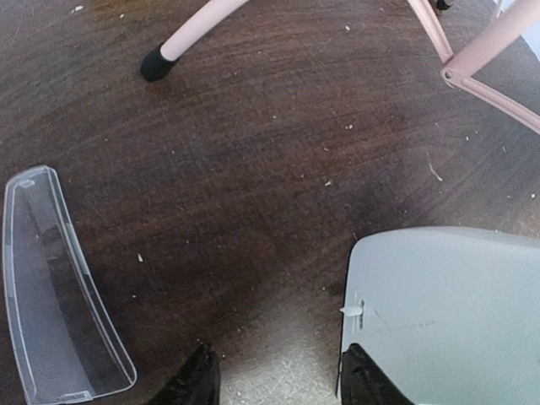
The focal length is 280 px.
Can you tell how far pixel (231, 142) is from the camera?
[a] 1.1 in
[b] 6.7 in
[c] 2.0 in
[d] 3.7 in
b
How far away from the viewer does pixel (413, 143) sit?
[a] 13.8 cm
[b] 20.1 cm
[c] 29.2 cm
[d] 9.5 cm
b
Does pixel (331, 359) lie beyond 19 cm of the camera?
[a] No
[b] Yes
a
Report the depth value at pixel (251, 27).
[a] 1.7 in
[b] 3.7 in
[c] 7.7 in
c
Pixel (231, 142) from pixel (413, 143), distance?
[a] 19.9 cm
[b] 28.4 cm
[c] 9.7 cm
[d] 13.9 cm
d
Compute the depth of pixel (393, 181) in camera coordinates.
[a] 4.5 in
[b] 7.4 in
b
